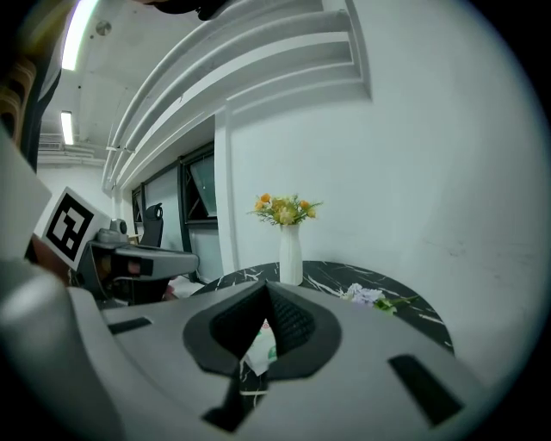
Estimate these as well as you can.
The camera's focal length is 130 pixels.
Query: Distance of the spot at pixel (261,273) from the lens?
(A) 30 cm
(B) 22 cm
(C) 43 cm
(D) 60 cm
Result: (D) 60 cm
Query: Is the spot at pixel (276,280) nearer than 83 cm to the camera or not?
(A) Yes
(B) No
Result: (A) Yes
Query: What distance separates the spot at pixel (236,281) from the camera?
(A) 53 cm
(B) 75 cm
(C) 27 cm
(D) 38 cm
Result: (A) 53 cm
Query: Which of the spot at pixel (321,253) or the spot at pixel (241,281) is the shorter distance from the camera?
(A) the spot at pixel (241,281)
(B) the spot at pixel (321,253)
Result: (A) the spot at pixel (241,281)
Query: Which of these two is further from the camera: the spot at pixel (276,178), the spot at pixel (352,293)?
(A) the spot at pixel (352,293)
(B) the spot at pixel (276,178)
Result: (B) the spot at pixel (276,178)
